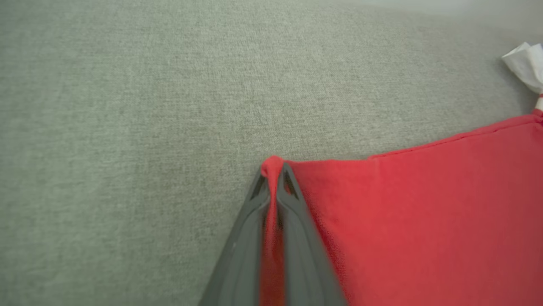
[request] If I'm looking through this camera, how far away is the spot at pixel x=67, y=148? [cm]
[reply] Approximately 8.0 cm
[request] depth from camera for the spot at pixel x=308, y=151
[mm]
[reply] Approximately 95 mm
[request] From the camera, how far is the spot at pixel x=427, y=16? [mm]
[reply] Approximately 164 mm
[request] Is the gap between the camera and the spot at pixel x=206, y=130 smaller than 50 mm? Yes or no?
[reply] No
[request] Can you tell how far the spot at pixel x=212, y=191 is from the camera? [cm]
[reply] Approximately 8.2 cm
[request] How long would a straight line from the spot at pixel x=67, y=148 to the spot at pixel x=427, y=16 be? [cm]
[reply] Approximately 25.0 cm
